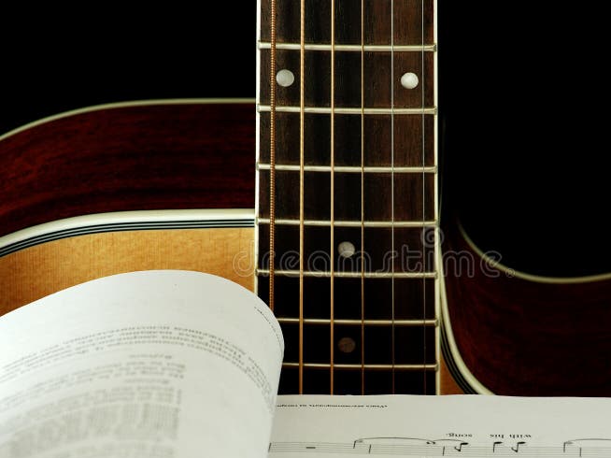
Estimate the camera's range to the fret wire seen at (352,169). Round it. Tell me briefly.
Estimated at 38 centimeters.
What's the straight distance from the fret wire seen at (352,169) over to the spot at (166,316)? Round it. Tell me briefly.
Approximately 12 centimeters.
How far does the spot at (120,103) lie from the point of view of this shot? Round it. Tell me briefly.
44 centimeters from the camera.
